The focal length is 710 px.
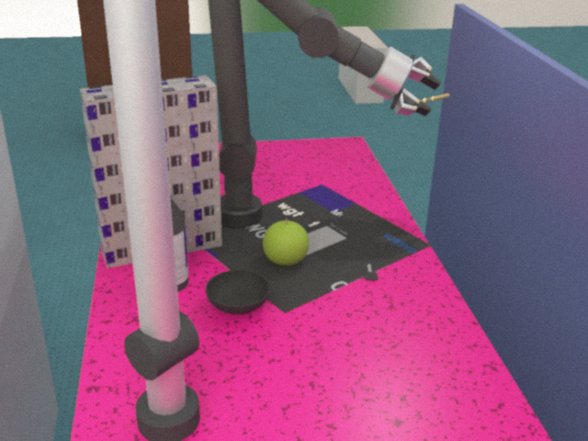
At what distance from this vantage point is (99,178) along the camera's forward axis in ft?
3.64

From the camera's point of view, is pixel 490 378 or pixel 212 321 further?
pixel 212 321

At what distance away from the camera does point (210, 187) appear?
119.6 cm

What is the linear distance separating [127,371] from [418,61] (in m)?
0.71

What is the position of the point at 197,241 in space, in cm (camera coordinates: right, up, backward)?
(-16.8, -3.6, -123.6)

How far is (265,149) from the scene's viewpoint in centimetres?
163.9

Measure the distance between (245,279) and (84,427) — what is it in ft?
1.16

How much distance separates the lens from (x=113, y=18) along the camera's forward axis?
62.6 cm

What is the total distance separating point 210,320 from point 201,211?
0.712ft

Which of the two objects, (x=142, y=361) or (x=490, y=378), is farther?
(x=490, y=378)

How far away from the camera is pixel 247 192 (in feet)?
4.28

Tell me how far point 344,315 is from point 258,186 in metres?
0.46

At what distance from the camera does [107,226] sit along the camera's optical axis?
1.15 metres

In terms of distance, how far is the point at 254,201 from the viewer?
133.6cm

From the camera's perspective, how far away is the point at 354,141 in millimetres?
1687

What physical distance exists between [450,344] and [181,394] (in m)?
0.41

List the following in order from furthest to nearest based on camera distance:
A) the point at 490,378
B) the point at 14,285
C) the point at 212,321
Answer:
the point at 14,285 → the point at 212,321 → the point at 490,378

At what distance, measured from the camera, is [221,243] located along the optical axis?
126.7 centimetres

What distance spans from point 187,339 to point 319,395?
0.22 meters

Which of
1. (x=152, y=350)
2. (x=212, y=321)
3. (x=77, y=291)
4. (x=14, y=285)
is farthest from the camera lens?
(x=77, y=291)

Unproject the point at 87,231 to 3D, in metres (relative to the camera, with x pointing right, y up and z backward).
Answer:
(-0.836, -0.043, -2.866)

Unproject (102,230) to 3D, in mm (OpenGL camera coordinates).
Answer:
(-312, -16, -1153)
